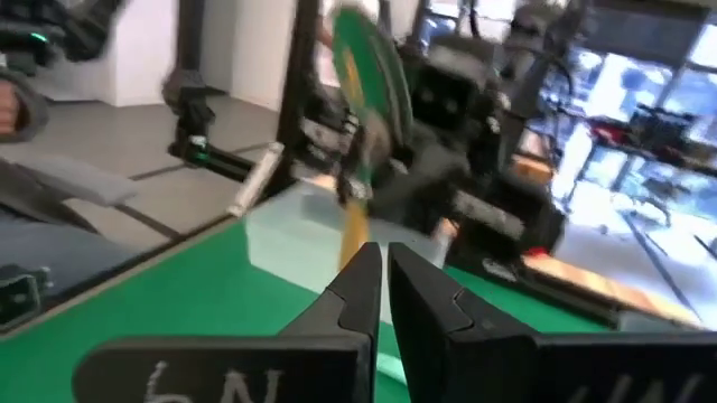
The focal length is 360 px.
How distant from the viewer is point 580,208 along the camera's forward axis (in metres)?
3.538

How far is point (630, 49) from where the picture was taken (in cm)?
322.1

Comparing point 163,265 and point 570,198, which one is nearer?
point 163,265

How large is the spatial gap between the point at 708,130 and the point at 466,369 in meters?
4.439

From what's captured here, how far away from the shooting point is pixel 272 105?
13.589 feet

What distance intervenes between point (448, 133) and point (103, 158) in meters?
2.773

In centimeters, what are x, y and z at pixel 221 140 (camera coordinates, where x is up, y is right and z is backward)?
(48.1, -113.3, -303.4)

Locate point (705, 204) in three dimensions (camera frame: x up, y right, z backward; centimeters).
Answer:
(-6.1, 330.0, -340.5)

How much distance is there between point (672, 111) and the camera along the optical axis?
126.06 inches

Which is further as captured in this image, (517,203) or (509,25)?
(509,25)

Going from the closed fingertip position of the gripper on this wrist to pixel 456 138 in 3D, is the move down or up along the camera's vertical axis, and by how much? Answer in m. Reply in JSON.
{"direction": "up", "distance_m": 0.060}

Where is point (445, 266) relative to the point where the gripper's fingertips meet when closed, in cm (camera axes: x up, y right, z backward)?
(-9.6, 13.6, -49.2)

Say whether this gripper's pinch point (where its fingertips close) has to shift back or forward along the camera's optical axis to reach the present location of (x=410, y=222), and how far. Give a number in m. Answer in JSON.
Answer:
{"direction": "forward", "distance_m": 0.123}

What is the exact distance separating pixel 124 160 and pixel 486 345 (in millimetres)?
2888

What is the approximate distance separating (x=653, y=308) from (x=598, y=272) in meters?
2.321

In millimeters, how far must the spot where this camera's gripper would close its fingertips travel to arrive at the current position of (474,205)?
151

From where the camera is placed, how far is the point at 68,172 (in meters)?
0.696

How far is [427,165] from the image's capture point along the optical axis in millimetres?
225

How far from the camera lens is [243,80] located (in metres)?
4.114

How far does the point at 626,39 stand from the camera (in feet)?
10.502

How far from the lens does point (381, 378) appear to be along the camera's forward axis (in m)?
0.370

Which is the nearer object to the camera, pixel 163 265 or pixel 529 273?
pixel 163 265

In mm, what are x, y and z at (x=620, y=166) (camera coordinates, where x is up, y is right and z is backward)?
(306, 2536, -3466)

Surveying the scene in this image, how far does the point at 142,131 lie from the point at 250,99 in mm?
1434

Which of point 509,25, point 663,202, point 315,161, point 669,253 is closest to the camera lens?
point 315,161

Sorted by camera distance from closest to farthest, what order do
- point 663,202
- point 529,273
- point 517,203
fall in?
point 517,203 → point 529,273 → point 663,202

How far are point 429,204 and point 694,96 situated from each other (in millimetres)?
4244
